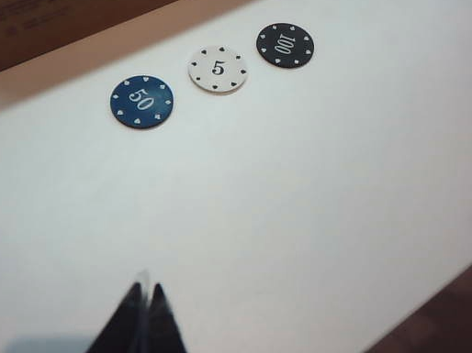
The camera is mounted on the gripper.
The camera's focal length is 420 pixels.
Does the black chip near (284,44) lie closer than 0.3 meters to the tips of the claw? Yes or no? yes
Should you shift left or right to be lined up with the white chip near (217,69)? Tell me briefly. Should be right.
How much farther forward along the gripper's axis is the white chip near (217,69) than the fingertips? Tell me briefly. 0.190 meters more.
